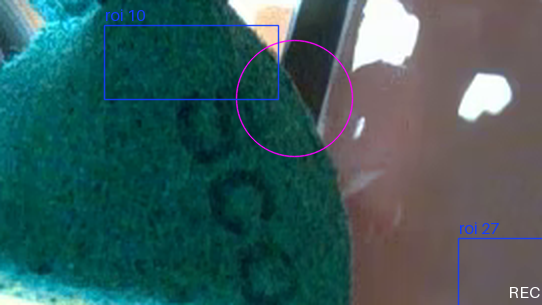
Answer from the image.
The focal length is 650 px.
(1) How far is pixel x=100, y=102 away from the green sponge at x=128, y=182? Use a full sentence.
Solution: The actual distance between pixel x=100, y=102 and the green sponge at x=128, y=182 is close to 1.0 cm.
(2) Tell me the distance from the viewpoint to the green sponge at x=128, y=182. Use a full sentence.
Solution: The camera is separated from the green sponge at x=128, y=182 by 7.3 cm.
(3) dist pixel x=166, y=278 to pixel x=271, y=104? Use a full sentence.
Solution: The segment joining pixel x=166, y=278 and pixel x=271, y=104 has a length of 2.7 cm.
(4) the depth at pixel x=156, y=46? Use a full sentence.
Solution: The distance from the camera to pixel x=156, y=46 comes out to 7.9 cm.
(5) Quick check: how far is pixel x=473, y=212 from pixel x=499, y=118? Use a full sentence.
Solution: In the real scene, pixel x=473, y=212 and pixel x=499, y=118 are separated by 2.8 cm, point to point.
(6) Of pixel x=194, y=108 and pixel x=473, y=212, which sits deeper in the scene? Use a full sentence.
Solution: Between pixel x=194, y=108 and pixel x=473, y=212, the object deeper in the scene is pixel x=473, y=212.
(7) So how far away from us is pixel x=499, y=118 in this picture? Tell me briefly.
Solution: Pixel x=499, y=118 appears at a camera distance of 19.4 cm.
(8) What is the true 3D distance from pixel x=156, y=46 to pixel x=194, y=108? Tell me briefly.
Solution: The estimated distance from pixel x=194, y=108 to pixel x=156, y=46 is 0.9 cm.
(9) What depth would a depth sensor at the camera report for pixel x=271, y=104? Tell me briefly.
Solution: Looking through the camera, pixel x=271, y=104 is about 8.4 cm away.
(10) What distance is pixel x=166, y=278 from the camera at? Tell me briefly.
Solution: Pixel x=166, y=278 is at a depth of 7.1 cm.
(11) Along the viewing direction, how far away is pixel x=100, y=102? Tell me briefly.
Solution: The camera is separated from pixel x=100, y=102 by 7.6 cm.
